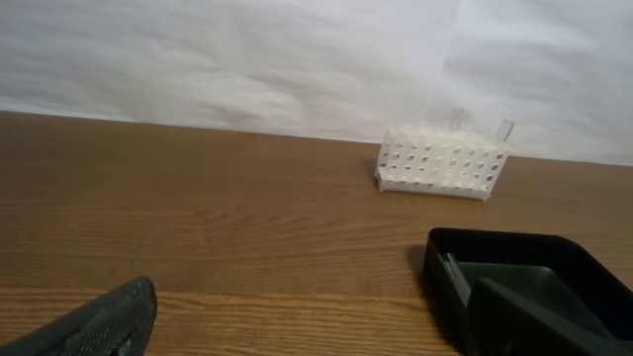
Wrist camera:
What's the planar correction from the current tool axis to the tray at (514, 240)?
right 227 mm and down 150 mm
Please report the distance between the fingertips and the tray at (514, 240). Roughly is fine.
355 mm
